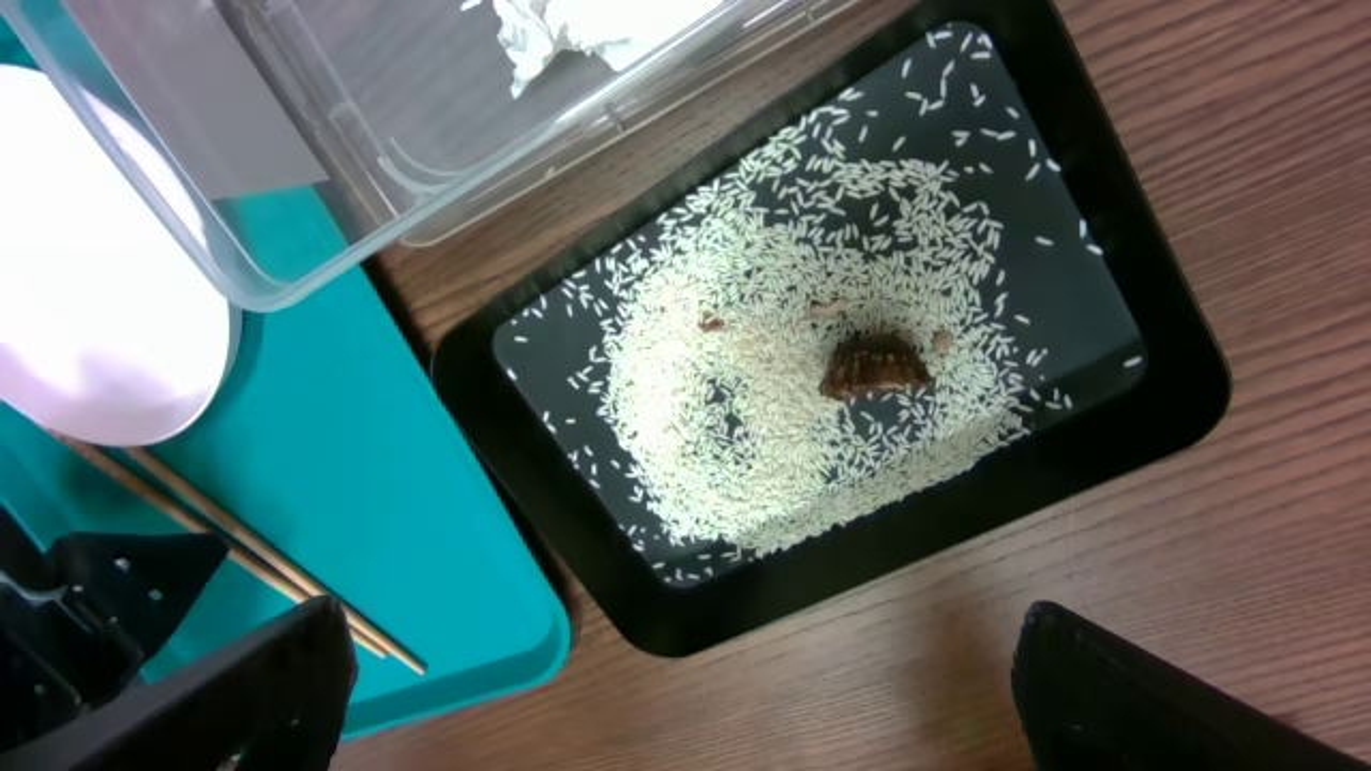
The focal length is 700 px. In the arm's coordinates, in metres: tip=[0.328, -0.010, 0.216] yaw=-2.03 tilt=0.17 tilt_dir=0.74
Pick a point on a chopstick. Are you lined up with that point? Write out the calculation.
Chopstick: pixel (144, 459)
Where the gripper would land: (763, 282)
Error right in the picture ~ -0.344 m
Error up in the picture ~ -0.117 m
Picture right, in the arm's axes = (cos(yaw), sin(yaw)) = (cos(-2.03), sin(-2.03)) = (-0.443, -0.896)
Picture up, in the arm's axes = (-sin(yaw), cos(yaw)) = (0.896, -0.443)
Move = error right * picture right + error up * picture up = -0.344 * (-0.443, -0.896) + (-0.117) * (0.896, -0.443) = (0.048, 0.360) m
Target = tip + move = (0.328, -0.010) + (0.048, 0.360) = (0.376, 0.350) m
Distance to move = sqrt(0.048**2 + 0.360**2) = 0.363 m
Lined up (within 0.02 m)? 0.363 >= 0.02, so no
